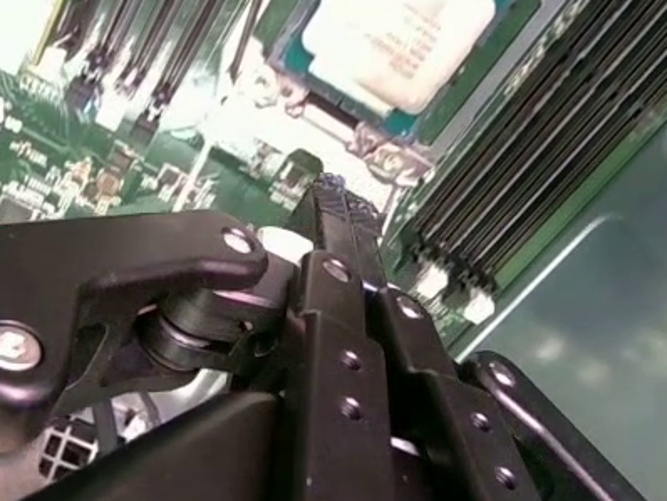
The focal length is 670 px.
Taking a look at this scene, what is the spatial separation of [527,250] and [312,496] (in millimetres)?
186

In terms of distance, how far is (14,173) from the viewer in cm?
21.3

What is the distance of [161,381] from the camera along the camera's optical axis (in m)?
0.105

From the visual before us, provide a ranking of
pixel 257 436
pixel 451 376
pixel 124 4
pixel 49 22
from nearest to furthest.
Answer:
pixel 257 436
pixel 451 376
pixel 49 22
pixel 124 4

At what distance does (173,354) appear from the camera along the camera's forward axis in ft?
0.350

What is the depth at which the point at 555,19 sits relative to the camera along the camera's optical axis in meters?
0.198

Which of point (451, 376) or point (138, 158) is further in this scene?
point (138, 158)

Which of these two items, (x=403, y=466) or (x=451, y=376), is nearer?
(x=403, y=466)

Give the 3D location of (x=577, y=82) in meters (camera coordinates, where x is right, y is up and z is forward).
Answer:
(0.073, 0.050, 0.207)

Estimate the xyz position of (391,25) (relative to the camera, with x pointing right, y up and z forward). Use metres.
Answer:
(0.016, 0.062, 0.189)

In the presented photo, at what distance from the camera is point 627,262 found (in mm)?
206

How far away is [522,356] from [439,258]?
0.042 meters

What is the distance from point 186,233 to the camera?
0.105 m

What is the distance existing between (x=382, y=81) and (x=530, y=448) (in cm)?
12.1

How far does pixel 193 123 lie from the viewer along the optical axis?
20.9cm

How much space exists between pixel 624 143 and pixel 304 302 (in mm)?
155

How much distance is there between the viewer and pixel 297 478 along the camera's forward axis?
0.067 metres

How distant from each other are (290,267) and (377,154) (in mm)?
94

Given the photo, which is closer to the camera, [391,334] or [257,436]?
[257,436]

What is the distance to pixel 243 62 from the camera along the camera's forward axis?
0.197 m

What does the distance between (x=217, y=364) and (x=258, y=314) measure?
1.1 cm

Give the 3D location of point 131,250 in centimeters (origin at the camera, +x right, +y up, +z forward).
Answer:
(-2.9, 0.0, 9.5)

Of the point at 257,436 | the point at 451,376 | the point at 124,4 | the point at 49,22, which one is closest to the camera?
the point at 257,436
